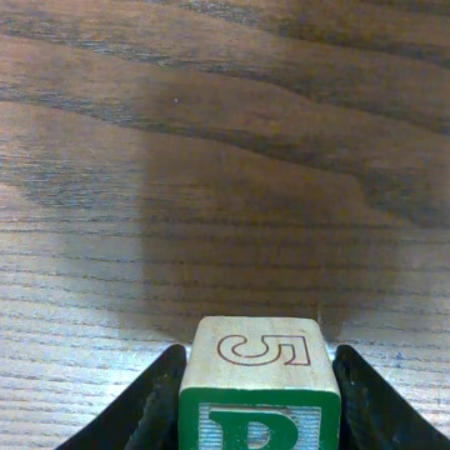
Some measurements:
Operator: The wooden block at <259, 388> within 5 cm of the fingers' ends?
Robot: Yes.
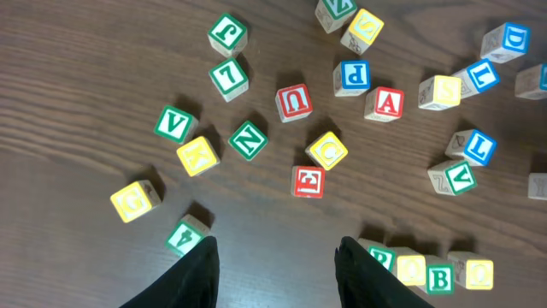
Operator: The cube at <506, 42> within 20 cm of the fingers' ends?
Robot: No.
